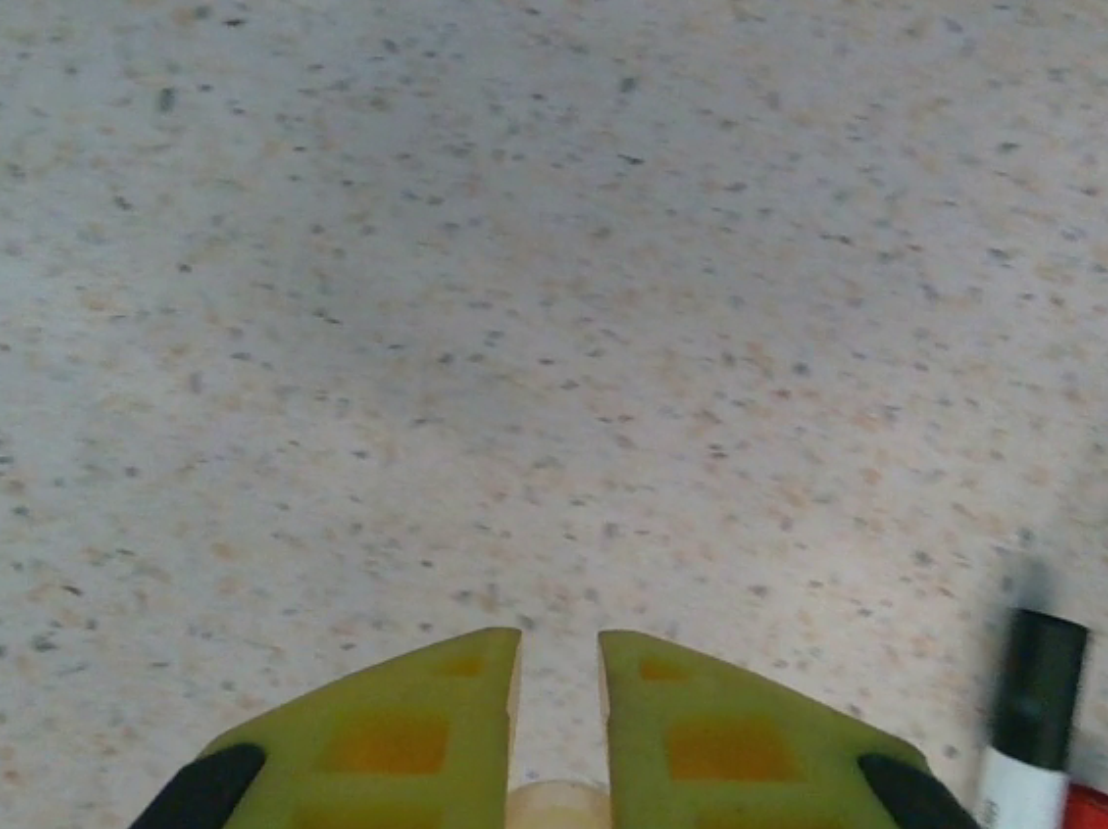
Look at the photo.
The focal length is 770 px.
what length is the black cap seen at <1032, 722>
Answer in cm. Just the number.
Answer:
3.2
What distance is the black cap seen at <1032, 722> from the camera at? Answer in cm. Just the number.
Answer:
16.2
